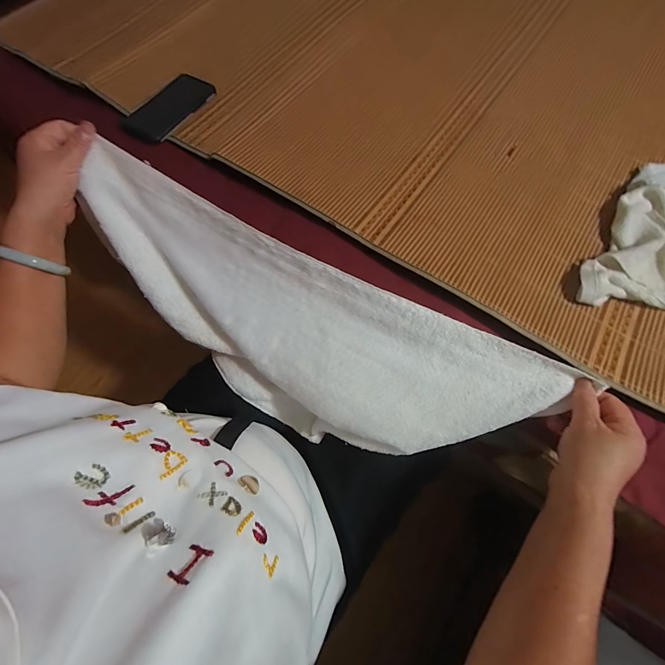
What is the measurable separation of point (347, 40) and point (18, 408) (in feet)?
2.630

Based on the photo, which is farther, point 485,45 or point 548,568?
point 485,45

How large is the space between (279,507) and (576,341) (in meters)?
0.419

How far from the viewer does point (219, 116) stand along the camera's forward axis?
1.833ft

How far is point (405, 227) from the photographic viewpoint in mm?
484

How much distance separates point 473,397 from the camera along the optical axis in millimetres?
369

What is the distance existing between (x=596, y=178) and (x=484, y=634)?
0.666 metres

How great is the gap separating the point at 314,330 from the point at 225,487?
0.213m

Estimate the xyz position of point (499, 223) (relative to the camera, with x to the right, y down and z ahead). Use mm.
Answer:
(263, -172, 506)

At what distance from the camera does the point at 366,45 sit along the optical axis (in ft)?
2.104

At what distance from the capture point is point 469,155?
1.806ft

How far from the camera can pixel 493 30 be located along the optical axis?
0.654m

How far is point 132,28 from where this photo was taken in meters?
0.672

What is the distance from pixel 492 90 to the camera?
1.967ft

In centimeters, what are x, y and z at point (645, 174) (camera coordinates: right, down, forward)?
(51.1, -25.8, 52.6)

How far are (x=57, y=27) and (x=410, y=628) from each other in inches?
54.25

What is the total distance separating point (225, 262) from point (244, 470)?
27.5 centimetres

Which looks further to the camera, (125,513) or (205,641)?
(125,513)

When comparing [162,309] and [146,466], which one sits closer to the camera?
[146,466]

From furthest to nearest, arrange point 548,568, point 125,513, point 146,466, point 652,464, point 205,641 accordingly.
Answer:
point 652,464 > point 548,568 > point 146,466 > point 125,513 > point 205,641

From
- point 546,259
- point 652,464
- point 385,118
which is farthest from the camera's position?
point 385,118

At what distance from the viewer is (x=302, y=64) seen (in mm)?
612

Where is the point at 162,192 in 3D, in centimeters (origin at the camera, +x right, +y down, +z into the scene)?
(-21.6, -17.8, 40.8)
